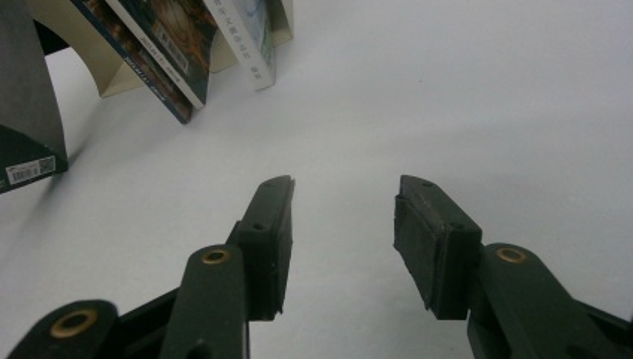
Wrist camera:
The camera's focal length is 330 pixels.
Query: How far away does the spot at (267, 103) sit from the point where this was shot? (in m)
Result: ~0.239 m
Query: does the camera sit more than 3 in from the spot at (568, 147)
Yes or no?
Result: yes
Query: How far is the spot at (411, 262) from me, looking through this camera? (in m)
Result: ~0.092 m
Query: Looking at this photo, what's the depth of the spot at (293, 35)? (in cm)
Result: ~27.2 cm
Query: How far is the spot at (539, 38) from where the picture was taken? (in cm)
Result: ~17.8 cm
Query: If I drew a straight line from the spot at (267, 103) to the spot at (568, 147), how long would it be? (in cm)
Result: ~18.0 cm
